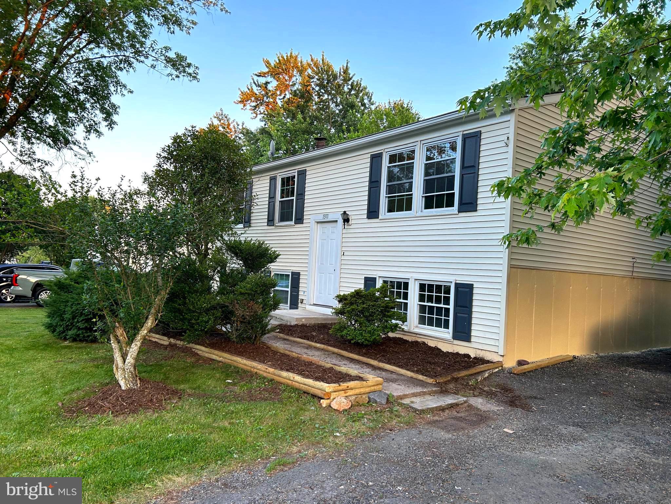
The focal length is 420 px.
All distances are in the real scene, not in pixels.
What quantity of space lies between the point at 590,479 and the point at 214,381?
4311mm

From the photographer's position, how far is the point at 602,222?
366 inches

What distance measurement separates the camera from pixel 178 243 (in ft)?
17.1

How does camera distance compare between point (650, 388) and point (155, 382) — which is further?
point (650, 388)

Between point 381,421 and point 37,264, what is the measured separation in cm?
1585

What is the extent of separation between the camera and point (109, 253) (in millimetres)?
4898

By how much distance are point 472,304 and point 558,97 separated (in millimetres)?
4026

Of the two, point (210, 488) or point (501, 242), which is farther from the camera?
point (501, 242)

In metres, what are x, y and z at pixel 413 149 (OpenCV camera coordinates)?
(1.64, -2.15, 8.94)

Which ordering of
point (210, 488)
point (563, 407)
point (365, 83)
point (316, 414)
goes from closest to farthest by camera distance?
point (210, 488), point (316, 414), point (563, 407), point (365, 83)

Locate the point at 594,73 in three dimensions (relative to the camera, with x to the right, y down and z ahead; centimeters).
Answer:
(321, -222, 527)

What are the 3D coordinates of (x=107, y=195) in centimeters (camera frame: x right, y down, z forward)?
(-286, -70, 532)

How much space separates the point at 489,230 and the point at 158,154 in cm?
732

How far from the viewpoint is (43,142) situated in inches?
440

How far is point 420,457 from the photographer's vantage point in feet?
12.5

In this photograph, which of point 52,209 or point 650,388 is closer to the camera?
point 52,209

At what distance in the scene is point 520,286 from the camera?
291 inches

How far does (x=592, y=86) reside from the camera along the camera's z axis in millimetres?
4664

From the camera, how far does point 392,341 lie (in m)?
8.26

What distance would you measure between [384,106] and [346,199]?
67.1 ft

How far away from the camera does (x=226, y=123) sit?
29734mm

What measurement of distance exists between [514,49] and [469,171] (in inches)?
750

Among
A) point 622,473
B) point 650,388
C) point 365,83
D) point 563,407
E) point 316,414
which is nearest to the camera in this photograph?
point 622,473
